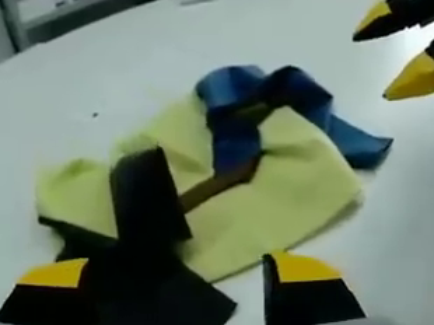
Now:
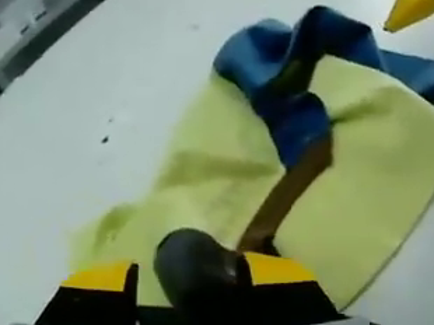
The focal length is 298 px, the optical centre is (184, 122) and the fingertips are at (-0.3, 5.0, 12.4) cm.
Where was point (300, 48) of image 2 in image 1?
[264, 93]
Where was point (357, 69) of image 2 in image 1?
[303, 122]
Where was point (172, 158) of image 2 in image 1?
[137, 138]
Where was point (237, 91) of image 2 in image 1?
[202, 108]
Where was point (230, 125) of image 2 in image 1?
[187, 130]
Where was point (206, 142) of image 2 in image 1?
[166, 135]
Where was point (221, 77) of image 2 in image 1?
[197, 95]
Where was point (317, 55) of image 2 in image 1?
[279, 103]
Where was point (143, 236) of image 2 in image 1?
[96, 183]
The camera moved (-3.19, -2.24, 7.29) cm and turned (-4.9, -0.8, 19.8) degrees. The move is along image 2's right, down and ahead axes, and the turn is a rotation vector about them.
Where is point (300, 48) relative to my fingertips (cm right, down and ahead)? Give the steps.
Same point in image 1: (264, 93)
Lens distortion: too large to triangulate
Estimated depth ≈ 27.1 cm
Right of the camera ≈ 11.4 cm
Down from the camera ≈ -7.3 cm
Offset = (right, down, depth) − fingertips = (11.4, -7.3, 27.1) − (-0.3, 5.0, 12.4) = (11.7, -12.3, 14.7) cm
Between the fingers? no
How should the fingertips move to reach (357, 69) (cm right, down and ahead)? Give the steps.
Same point in image 1: (303, 122)
Lens distortion: too large to triangulate
Estimated depth ≈ 23.0 cm
Right of the camera ≈ 15.4 cm
Down from the camera ≈ -4.7 cm
Offset = (right, down, depth) − fingertips = (15.4, -4.7, 23.0) − (-0.3, 5.0, 12.4) = (15.7, -9.7, 10.6) cm
Between the fingers? no
